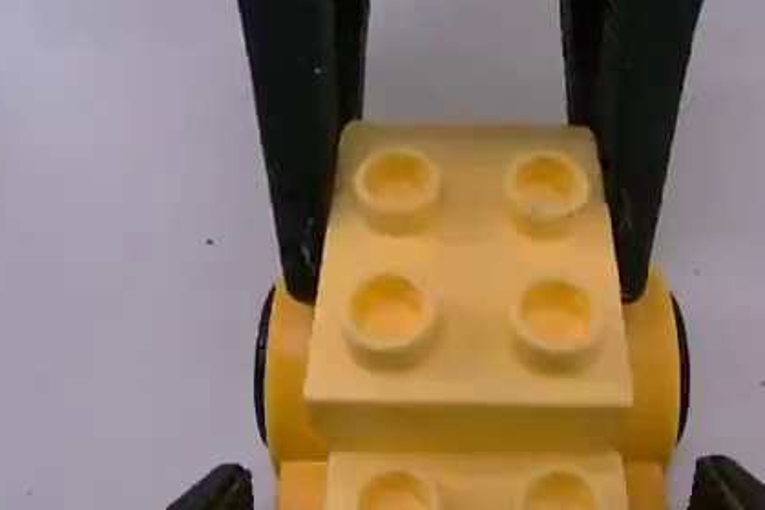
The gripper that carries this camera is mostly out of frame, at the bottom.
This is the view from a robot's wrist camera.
Operator: Gripper pointing at the yellow block at <470, 260> with under 1.5 centimetres of offset from its axis?
Robot: No.
Operator: Camera-to-yellow block at <470, 260> range? Round it.
Robot: 8 centimetres.
